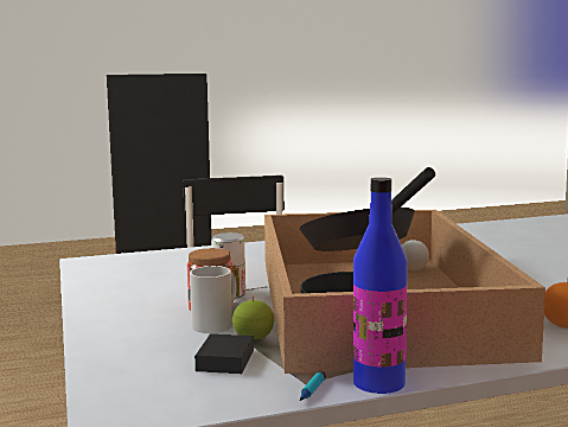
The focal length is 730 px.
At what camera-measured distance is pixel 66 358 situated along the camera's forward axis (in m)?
1.179

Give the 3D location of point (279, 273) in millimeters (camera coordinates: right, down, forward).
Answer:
(-8, 99, 1208)

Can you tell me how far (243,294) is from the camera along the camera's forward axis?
147.1 centimetres

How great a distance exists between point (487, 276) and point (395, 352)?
1.221ft

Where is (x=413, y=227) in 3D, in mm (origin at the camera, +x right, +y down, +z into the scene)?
(299, 32, 1691)

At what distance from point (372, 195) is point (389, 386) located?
0.271 meters

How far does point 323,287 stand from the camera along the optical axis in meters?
1.280

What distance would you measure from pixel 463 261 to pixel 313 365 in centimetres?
49.3

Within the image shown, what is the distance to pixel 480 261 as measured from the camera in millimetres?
1363

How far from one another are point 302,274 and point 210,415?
65.4 centimetres

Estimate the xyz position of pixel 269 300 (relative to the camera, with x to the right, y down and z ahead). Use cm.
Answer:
(-2.8, 17.2, 144.6)

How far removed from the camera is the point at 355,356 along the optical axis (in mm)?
1058

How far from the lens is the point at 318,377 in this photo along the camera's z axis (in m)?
1.062

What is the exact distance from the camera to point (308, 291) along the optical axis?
1254mm

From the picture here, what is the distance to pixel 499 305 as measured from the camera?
1.115 metres

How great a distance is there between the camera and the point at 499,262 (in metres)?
1.265

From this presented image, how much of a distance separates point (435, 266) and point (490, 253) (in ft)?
1.142
